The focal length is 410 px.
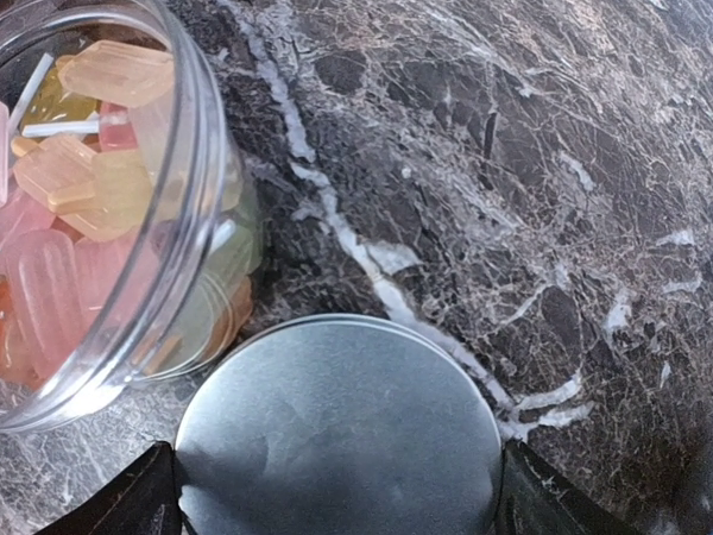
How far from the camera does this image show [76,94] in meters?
0.07

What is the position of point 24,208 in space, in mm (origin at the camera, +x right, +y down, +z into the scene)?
(-64, -11, 60)

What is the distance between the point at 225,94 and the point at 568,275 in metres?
0.12

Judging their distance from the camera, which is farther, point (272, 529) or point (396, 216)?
point (396, 216)

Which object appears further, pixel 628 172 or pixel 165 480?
pixel 628 172

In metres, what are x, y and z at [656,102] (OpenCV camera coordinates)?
(0.121, -0.065, 0.124)

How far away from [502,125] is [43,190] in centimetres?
12.2

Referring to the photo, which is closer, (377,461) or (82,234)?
(82,234)

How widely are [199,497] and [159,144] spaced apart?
80 millimetres

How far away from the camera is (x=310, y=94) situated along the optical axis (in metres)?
0.11

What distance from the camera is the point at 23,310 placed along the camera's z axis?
58mm

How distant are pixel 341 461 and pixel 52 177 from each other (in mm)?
86

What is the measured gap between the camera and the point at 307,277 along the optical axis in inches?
4.15

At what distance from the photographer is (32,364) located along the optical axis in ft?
0.20

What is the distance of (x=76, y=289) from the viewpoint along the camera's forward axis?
6.0 cm

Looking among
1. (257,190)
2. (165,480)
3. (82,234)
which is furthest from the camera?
(257,190)

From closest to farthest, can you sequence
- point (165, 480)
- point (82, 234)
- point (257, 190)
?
point (82, 234) → point (165, 480) → point (257, 190)

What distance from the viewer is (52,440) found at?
93mm

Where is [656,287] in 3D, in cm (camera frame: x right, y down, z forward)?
(10.2, 0.7, 11.2)

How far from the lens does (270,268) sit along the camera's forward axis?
105 millimetres

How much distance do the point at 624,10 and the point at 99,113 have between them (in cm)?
20.4

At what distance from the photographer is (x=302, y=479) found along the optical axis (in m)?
0.09

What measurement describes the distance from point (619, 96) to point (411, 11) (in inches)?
3.29
